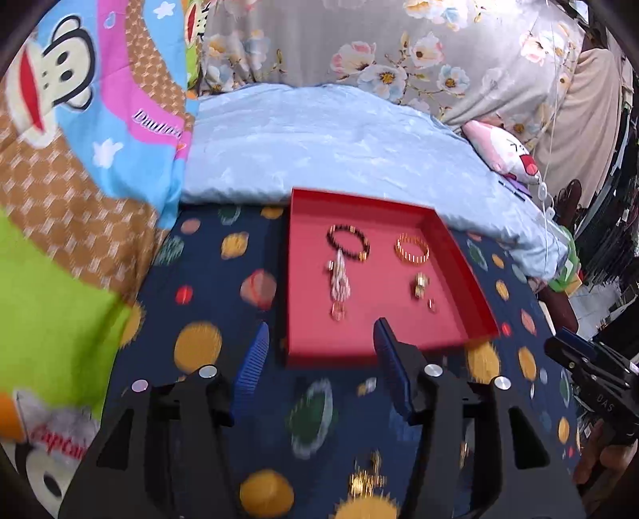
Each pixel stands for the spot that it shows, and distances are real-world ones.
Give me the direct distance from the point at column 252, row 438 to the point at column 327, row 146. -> Roughly 52.8 cm
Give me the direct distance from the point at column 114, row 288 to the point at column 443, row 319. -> Roughly 39.8 cm
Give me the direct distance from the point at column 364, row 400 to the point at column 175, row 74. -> Roughly 73.4 cm
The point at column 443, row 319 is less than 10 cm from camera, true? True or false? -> False
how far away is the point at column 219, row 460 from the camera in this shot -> Roughly 4.1 cm
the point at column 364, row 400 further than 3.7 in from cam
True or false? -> True
